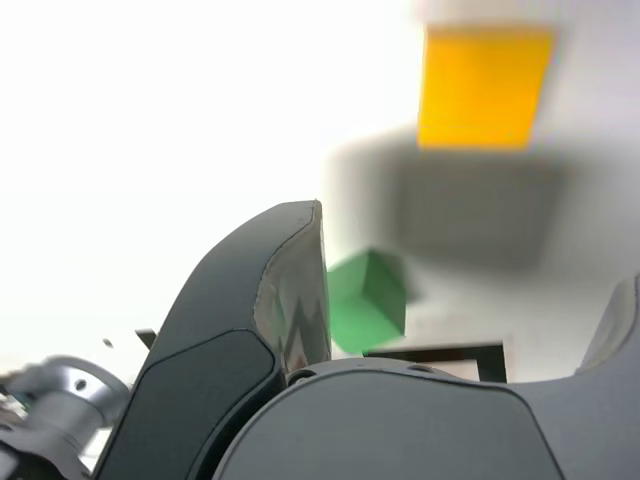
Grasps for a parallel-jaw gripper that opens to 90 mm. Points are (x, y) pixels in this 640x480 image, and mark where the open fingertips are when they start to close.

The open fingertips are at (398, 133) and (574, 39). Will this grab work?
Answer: Yes

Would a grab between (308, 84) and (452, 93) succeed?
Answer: No

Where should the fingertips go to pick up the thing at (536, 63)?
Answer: [[392, 73], [551, 77]]

